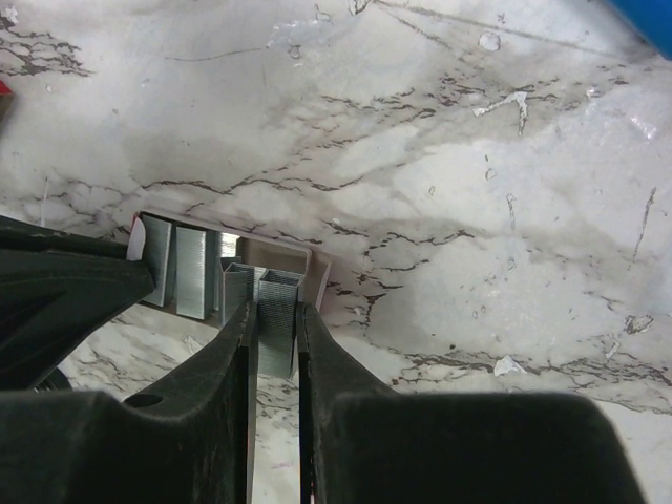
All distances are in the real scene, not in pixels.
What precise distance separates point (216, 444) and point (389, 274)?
112 millimetres

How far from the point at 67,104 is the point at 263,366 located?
12.6cm

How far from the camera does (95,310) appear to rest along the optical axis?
156mm

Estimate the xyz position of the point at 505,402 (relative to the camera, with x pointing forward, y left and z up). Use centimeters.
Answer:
(3.4, -1.2, -1.1)

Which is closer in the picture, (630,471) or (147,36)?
(630,471)

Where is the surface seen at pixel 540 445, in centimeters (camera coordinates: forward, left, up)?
(3.2, -1.4, -1.3)

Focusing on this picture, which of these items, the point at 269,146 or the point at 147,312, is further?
the point at 147,312

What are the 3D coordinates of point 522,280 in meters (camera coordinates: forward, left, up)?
(0.159, -0.063, -0.010)

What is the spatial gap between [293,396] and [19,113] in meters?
0.161

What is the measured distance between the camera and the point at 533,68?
0.140m

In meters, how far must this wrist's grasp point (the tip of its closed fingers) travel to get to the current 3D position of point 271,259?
0.025

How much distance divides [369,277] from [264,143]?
61 millimetres

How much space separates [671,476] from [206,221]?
0.192m

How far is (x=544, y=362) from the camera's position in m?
0.166

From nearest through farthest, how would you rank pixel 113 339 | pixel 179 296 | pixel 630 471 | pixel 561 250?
pixel 630 471 < pixel 561 250 < pixel 179 296 < pixel 113 339

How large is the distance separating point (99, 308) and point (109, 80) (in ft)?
0.277

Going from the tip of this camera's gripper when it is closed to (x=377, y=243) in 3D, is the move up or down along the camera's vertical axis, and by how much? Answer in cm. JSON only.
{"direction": "up", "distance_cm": 2.3}

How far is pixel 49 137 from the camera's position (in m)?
0.173

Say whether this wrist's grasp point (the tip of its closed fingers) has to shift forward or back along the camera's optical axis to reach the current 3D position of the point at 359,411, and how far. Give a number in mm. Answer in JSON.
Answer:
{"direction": "back", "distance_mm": 115}

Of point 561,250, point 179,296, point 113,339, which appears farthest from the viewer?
point 113,339

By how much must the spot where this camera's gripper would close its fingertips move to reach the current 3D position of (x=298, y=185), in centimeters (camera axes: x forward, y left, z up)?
(1.4, -0.4, 4.3)

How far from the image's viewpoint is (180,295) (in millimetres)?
175

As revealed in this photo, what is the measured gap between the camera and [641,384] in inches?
6.40

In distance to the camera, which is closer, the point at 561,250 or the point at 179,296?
the point at 561,250

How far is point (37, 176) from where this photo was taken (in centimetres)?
18.0

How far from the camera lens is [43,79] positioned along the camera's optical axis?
0.167 m

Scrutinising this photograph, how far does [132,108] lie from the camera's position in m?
0.164
